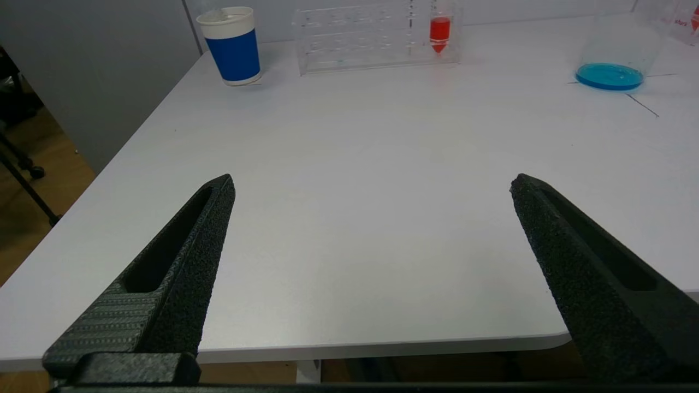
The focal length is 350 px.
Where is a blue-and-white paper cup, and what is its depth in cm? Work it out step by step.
Position in the image: (232, 43)
Edge pixels: (209, 50), (257, 42)
Apparent size = √((257 - 209)² + (50 - 42)²) = 49 px
True size ≈ 6.8 cm
Depth = focal length · true size / apparent size = 350 · 6.8 / 49 = 48.6 cm
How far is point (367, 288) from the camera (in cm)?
24.6
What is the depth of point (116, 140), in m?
0.916
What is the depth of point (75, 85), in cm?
80.4
